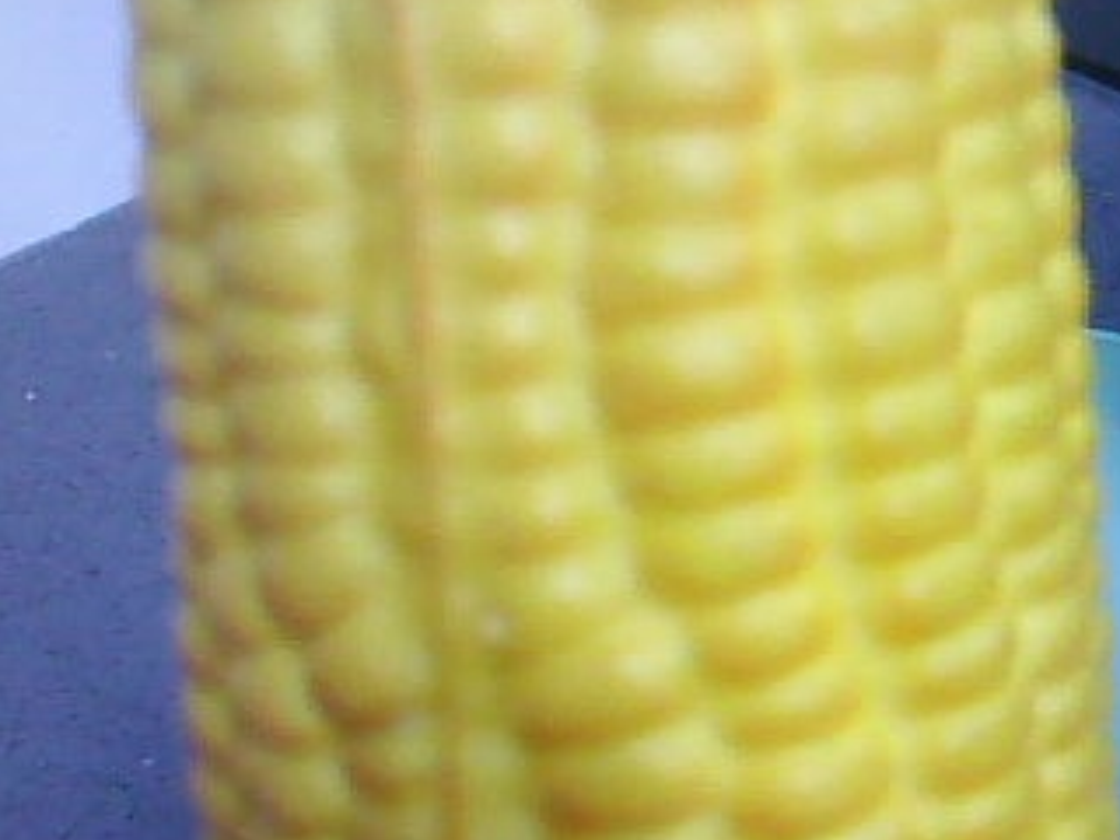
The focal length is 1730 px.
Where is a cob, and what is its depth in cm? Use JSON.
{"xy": [617, 274], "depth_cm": 7.1}
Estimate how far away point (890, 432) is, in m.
0.076
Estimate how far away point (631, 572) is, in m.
0.073
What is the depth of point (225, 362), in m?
0.077
